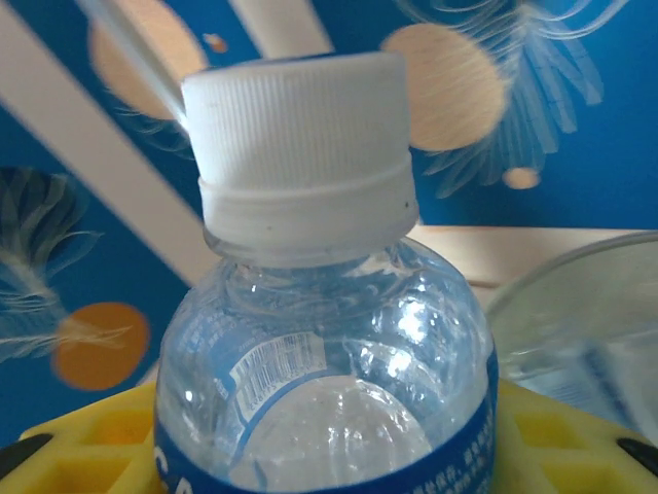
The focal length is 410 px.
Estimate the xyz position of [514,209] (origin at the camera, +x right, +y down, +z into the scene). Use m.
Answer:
(0.261, -0.052, 0.561)

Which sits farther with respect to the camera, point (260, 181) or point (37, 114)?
point (37, 114)

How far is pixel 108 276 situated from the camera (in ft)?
2.40

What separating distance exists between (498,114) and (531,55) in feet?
0.25

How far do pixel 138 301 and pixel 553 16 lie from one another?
76.5cm

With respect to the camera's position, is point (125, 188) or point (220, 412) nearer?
point (220, 412)

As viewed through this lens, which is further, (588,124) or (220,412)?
(588,124)

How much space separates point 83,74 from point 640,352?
832 millimetres

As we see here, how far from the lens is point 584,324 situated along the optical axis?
0.31 metres

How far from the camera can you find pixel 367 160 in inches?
2.84

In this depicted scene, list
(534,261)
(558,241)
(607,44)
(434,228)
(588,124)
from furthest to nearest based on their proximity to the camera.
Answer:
(434,228) → (534,261) → (558,241) → (588,124) → (607,44)

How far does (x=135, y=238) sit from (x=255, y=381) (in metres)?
0.78

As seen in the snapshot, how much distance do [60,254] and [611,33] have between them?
79.9cm

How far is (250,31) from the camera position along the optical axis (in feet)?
1.92

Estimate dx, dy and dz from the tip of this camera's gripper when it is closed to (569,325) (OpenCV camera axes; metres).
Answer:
(0.185, 0.027, 0.214)

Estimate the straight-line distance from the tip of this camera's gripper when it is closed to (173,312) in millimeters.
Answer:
798

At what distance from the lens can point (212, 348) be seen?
70 millimetres

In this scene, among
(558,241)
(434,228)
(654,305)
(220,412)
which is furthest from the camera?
(434,228)

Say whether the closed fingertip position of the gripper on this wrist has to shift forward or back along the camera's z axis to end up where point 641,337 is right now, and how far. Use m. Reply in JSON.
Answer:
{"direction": "forward", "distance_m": 0.157}

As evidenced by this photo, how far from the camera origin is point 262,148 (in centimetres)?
7.0

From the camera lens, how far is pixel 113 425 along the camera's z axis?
67mm

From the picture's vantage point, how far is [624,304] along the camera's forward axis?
323mm

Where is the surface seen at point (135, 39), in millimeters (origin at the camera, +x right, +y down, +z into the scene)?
(-343, -371, 716)

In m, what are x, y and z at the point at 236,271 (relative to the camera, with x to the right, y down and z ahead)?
(-0.018, 0.005, 0.079)

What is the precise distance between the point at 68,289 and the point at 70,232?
0.10 meters

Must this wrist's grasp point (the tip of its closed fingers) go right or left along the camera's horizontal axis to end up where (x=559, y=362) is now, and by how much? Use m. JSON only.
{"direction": "right", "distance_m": 0.164}

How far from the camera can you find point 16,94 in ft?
2.05
